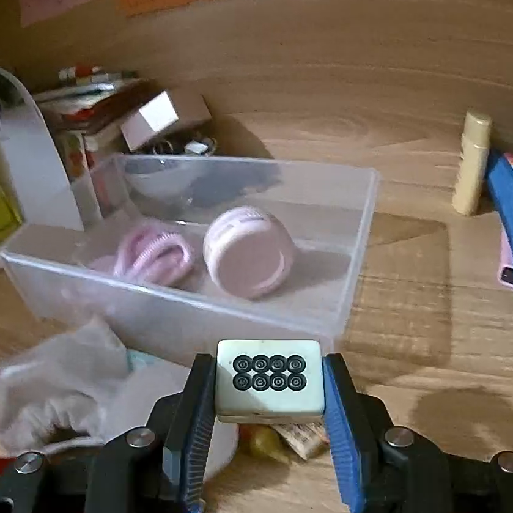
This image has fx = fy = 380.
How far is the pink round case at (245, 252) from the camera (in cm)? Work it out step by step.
Actual size ≈ 6.5 cm
Endpoints: (207, 234), (289, 273)
Size in the image = √((289 − 207)² + (273 − 234)²) = 91 px
Distance = focal length × actual size ÷ size in the image = 380 × 6.5 ÷ 91 = 27.1 cm
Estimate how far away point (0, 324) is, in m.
0.285
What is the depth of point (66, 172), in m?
0.368
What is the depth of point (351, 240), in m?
0.316
